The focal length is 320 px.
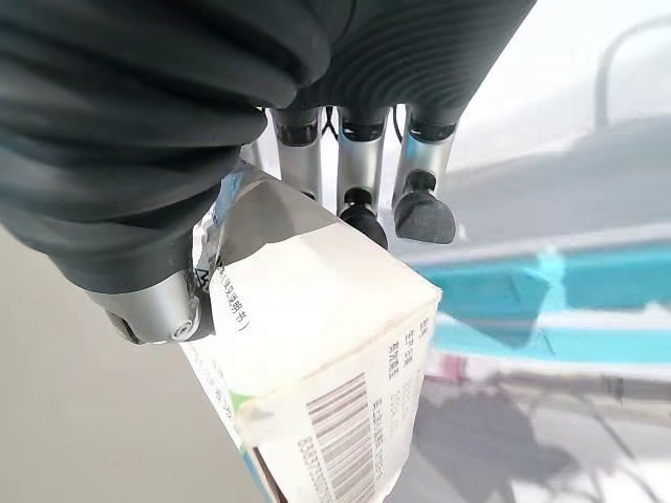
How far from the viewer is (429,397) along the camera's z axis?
0.50 metres

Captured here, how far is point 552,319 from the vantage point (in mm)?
290

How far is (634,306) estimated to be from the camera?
23.6cm

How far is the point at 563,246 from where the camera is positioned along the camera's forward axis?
23.9 cm

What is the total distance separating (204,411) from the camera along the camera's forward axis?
0.63 meters

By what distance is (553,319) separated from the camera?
0.29 meters

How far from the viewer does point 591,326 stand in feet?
0.89

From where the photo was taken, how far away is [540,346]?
0.33 meters
